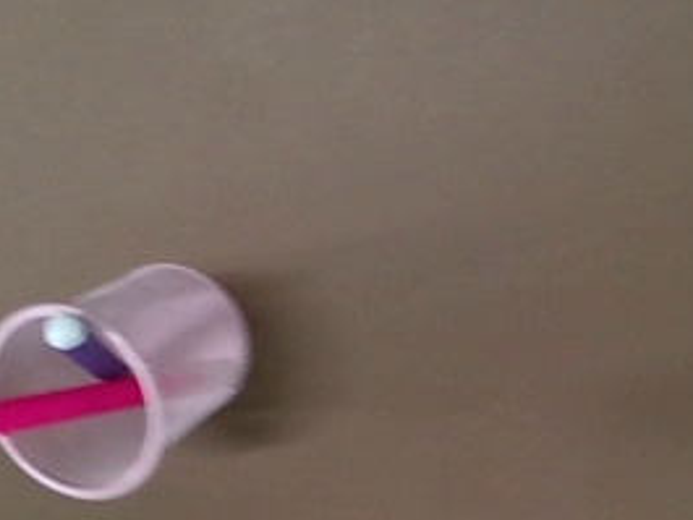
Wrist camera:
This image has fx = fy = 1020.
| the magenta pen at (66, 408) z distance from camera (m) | 0.446 |
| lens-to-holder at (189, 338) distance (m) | 0.466 |
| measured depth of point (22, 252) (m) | 0.544 |
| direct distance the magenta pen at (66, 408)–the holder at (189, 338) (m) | 0.063 |
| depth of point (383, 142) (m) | 0.464 |
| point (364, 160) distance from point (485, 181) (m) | 0.056 |
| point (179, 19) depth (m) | 0.484 |
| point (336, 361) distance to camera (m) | 0.496 |
